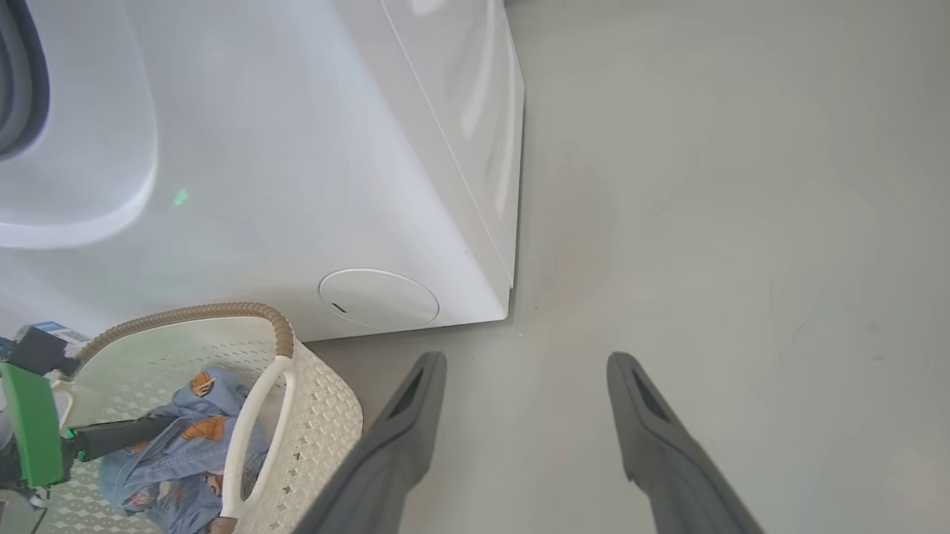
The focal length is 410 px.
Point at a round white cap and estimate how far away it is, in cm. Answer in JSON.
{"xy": [378, 297], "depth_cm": 37.1}
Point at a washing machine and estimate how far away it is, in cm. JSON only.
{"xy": [315, 166], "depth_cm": 23.8}
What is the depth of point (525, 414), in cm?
36.1
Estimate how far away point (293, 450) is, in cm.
28.6
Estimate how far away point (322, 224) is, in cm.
28.3
